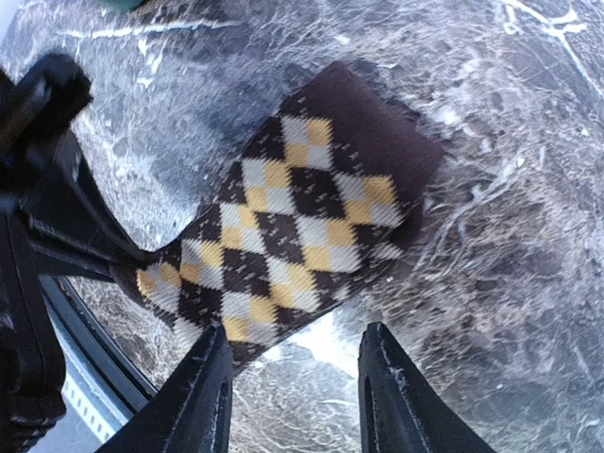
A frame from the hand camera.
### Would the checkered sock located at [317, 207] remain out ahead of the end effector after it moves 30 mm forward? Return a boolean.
true

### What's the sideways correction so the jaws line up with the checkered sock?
9 mm right

